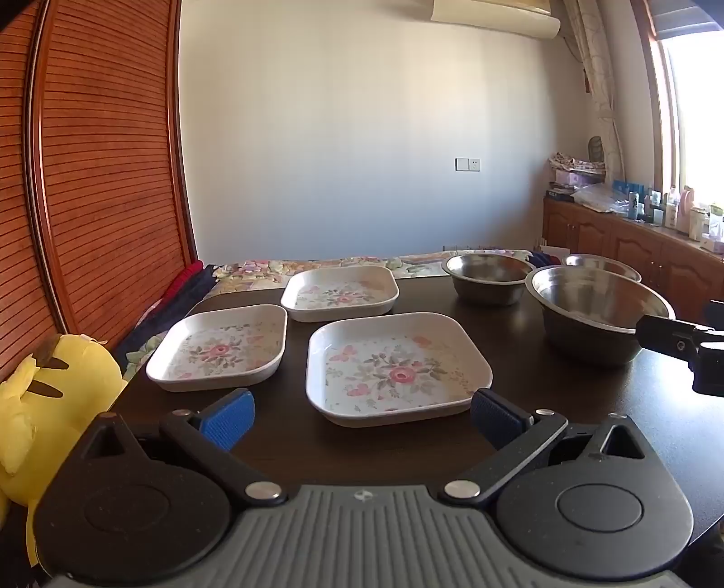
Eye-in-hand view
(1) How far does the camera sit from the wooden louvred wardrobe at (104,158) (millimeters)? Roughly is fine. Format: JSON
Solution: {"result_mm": 675}
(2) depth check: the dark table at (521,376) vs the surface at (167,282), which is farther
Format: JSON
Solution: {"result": "surface at (167,282)"}
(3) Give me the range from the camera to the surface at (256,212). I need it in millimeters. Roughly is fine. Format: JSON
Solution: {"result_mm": 2099}
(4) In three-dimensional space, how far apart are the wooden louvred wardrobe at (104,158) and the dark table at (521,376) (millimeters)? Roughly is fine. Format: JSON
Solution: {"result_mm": 1097}
